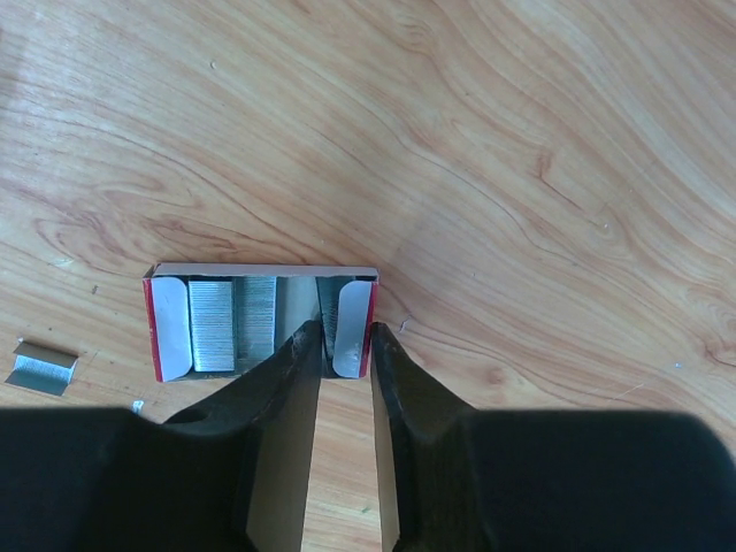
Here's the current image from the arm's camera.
the spot at column 579, row 85 depth estimate	0.13 m
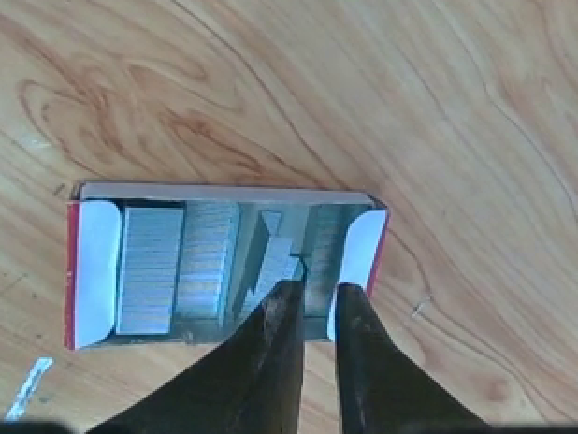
the spot at column 182, row 167 depth estimate	0.17 m
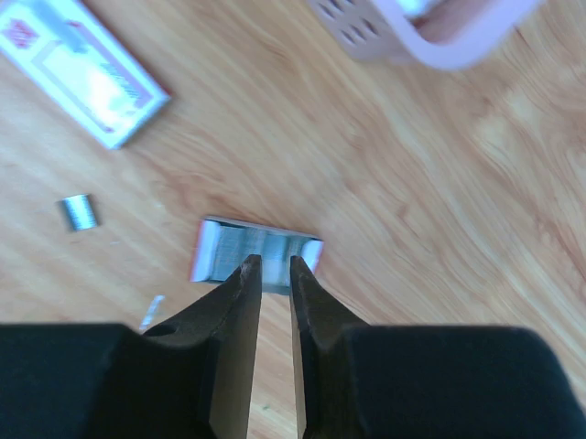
the spot at column 472, row 296 depth estimate	0.25 m
